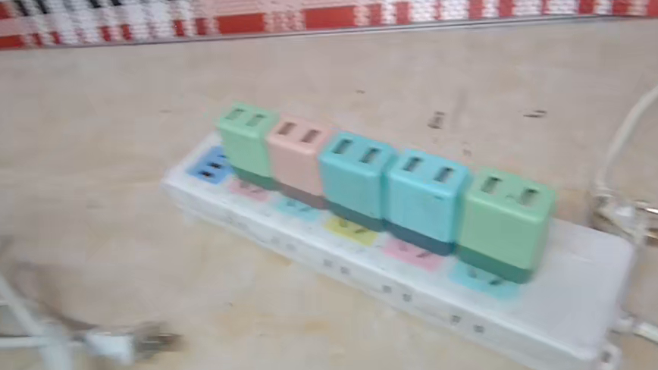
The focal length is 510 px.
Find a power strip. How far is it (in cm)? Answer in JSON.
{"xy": [544, 321], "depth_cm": 25.1}
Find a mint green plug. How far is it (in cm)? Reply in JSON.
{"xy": [504, 205], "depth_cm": 24.2}
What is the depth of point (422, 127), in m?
0.42
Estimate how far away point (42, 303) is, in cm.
36.3
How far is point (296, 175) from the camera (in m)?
0.32
